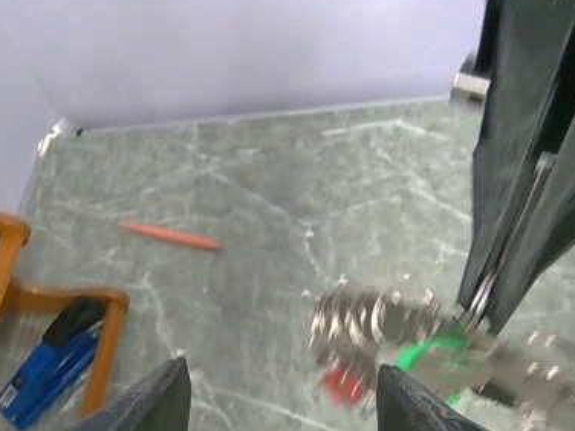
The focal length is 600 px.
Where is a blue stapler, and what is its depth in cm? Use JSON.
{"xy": [63, 355], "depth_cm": 62.2}
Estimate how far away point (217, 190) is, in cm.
74.4
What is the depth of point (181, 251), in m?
0.71
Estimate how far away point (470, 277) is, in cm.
17.1
